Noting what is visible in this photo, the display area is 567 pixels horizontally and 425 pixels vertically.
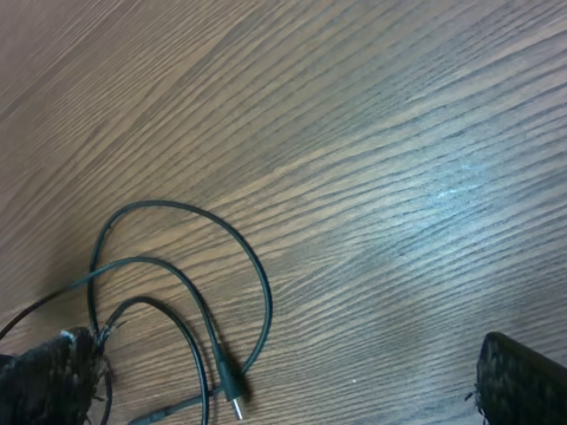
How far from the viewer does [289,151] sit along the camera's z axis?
25.7cm

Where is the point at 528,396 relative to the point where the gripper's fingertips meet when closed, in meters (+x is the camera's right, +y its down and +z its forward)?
(0.046, 0.002, -0.021)

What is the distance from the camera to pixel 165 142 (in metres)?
0.309

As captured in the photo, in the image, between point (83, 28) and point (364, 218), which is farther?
point (83, 28)

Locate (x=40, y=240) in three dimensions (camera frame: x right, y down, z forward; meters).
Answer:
(-0.233, 0.027, 0.373)

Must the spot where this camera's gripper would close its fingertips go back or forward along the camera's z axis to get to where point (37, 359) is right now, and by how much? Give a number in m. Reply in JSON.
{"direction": "back", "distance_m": 0.019}

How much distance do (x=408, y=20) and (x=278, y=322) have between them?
8.07 inches

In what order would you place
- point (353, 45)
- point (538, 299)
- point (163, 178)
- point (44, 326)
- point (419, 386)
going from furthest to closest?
1. point (44, 326)
2. point (163, 178)
3. point (353, 45)
4. point (419, 386)
5. point (538, 299)

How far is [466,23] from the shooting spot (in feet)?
0.697

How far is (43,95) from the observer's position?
392mm

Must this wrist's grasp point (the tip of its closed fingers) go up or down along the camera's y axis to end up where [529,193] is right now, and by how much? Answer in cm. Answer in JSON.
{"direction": "up", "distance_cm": 4.4}

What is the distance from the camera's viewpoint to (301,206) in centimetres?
25.0

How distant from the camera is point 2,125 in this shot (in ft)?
1.381

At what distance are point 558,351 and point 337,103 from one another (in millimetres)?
181

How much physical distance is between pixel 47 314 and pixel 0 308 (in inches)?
3.03

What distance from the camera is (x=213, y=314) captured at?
27.4 centimetres

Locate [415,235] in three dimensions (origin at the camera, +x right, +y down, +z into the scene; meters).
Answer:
(0.075, 0.013, 0.216)

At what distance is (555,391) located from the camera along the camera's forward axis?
0.067m

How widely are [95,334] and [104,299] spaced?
31mm

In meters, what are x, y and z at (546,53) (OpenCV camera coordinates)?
(0.137, -0.083, 0.193)

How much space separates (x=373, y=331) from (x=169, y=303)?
156 millimetres

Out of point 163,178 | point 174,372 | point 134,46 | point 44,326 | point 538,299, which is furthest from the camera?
point 44,326

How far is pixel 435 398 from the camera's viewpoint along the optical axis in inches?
8.03

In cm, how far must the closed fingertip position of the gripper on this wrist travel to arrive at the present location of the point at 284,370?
16.5

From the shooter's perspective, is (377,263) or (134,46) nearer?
(377,263)

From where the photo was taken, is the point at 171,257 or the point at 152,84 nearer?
the point at 171,257

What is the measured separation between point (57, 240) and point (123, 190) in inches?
3.71
